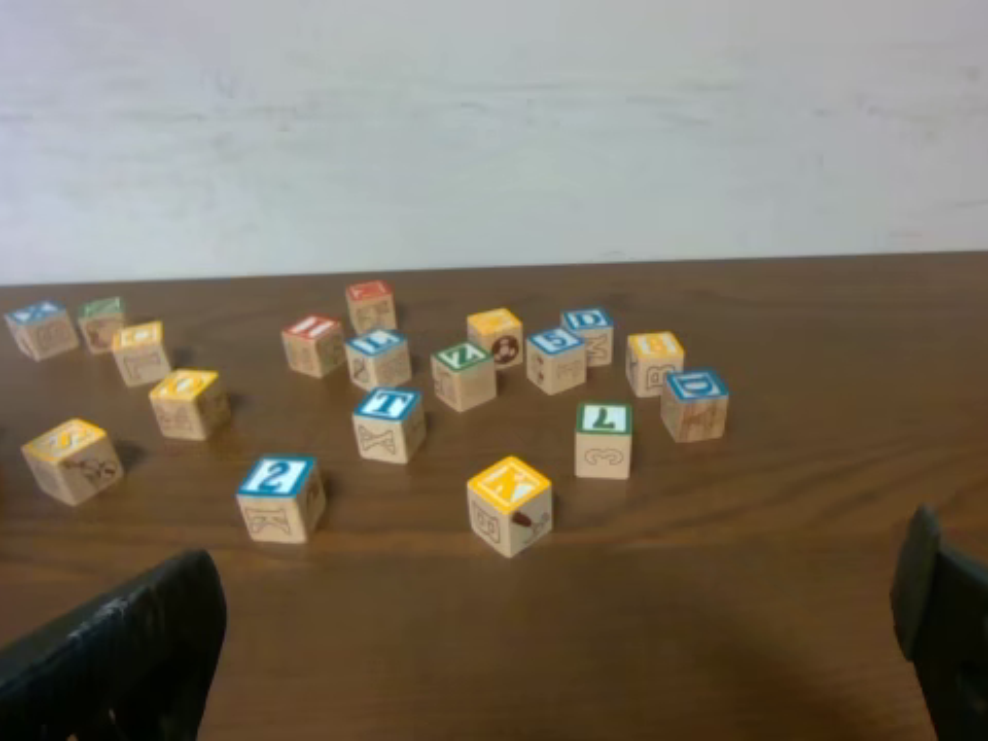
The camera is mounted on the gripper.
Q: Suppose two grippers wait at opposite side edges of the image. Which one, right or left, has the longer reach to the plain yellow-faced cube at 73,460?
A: Right.
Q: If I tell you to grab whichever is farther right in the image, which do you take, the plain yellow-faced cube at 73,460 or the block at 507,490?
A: The block.
